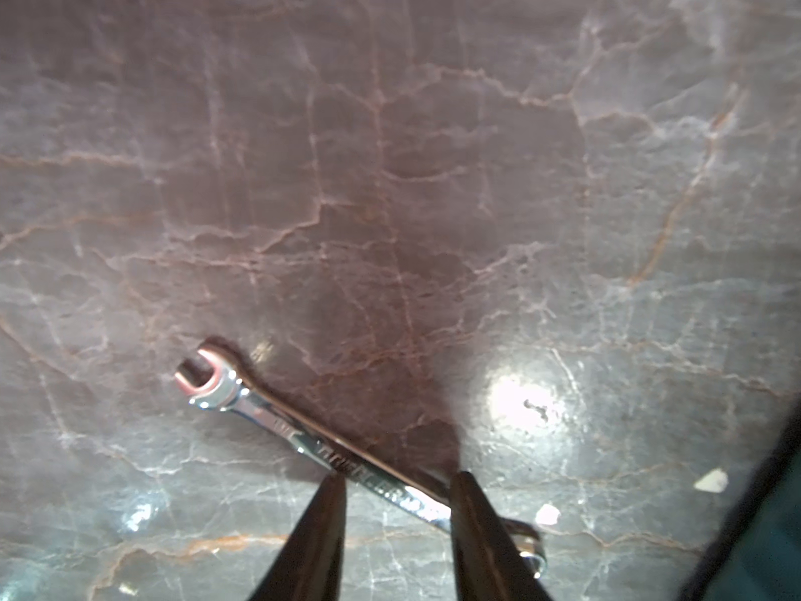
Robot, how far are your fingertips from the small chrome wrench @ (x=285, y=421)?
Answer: approx. 37 millimetres
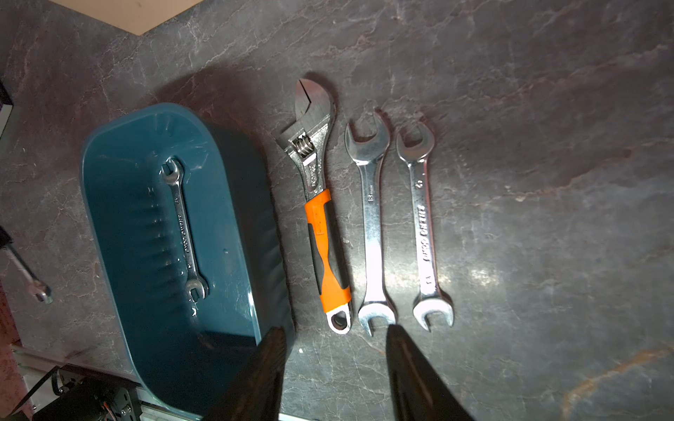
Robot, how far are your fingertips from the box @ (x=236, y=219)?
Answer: approx. 102 millimetres
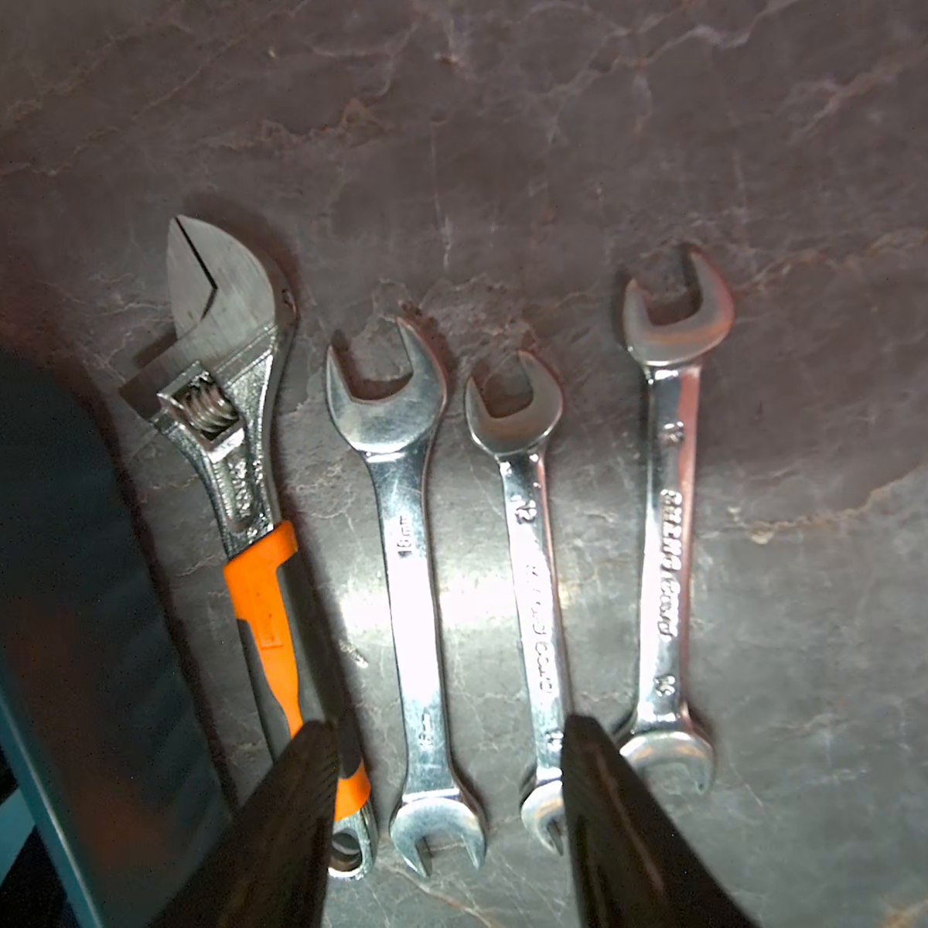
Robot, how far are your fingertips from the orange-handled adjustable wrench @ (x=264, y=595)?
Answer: approx. 82 millimetres
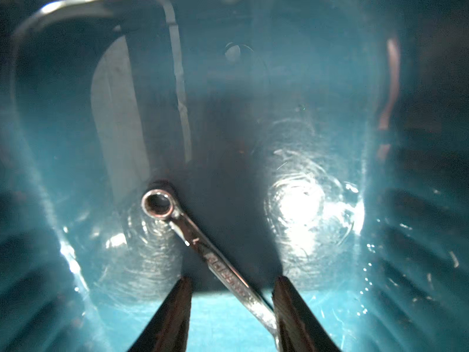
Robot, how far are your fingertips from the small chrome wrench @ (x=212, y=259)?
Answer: approx. 18 millimetres
